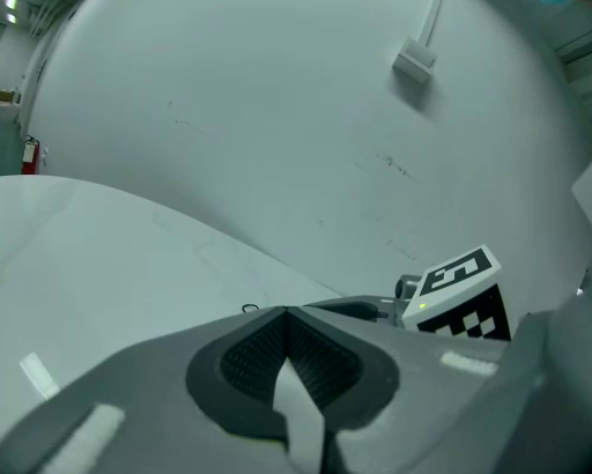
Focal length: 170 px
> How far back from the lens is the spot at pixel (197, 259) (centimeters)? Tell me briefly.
The camera is separated from the spot at pixel (197, 259) by 24.3 centimetres.
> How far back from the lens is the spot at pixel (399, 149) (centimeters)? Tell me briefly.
The camera is separated from the spot at pixel (399, 149) by 31.5 centimetres.
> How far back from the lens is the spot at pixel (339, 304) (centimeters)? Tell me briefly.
The camera is separated from the spot at pixel (339, 304) by 18.8 centimetres.
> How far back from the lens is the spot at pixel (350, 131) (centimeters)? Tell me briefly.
The camera is separated from the spot at pixel (350, 131) by 31.4 centimetres.
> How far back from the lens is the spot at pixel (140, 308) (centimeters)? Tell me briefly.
The camera is separated from the spot at pixel (140, 308) by 12.8 centimetres.
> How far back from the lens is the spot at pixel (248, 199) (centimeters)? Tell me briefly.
The camera is separated from the spot at pixel (248, 199) by 36.5 centimetres.
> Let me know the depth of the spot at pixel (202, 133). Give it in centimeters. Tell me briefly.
Measured from the camera, the spot at pixel (202, 133) is 33.3 centimetres away.
